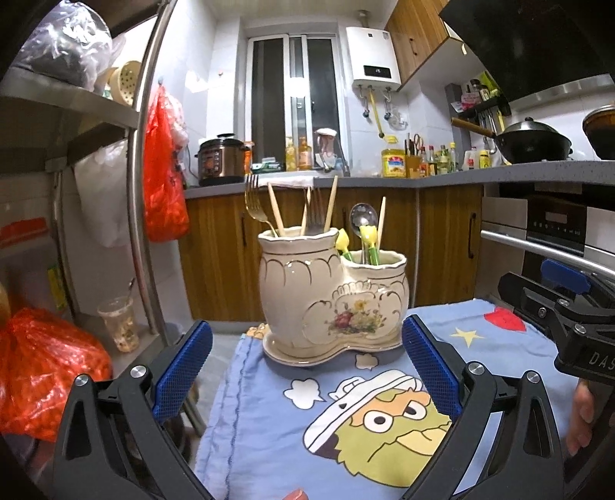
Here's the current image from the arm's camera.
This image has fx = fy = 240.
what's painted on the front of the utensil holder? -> a bunch of flowers
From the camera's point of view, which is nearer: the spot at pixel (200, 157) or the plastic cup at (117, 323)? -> plastic cup at (117, 323)
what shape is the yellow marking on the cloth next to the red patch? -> a star
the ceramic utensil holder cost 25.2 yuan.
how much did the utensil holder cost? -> it cost 25.2 yuan.
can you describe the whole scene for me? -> it's a kitchen with wooden cabinets, a grey counter and a metal shelf rack on the left. in the middle, a cream ceramic holder full of utensils sits on a blue cartoon cloth. black gripper jaws with blue pads reach in from the bottom, and a pan, bottles and a rice cooker type appliance are in the background.
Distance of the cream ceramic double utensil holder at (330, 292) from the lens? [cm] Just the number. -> 22
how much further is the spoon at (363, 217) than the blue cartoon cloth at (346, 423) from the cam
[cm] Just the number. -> 15
